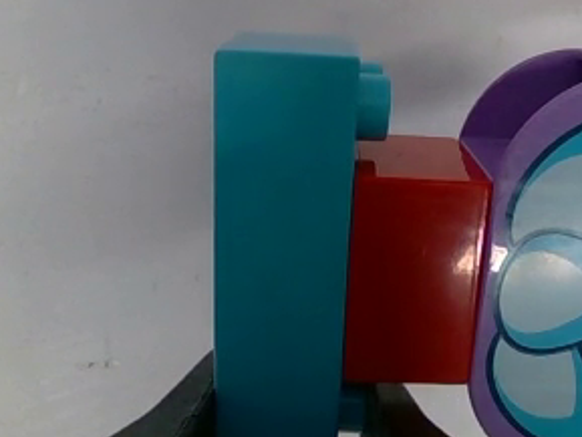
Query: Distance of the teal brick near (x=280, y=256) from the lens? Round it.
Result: Approx. 11 centimeters
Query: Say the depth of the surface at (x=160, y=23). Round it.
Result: Approx. 20 centimeters
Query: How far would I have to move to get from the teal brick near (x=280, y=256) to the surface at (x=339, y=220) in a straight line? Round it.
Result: Approx. 1 centimeter
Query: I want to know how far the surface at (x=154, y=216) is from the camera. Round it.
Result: Approx. 22 centimeters
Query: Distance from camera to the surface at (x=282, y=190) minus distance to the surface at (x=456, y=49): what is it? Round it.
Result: Approx. -13 centimeters
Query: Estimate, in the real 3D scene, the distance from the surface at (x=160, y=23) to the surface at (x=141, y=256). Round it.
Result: Approx. 6 centimeters
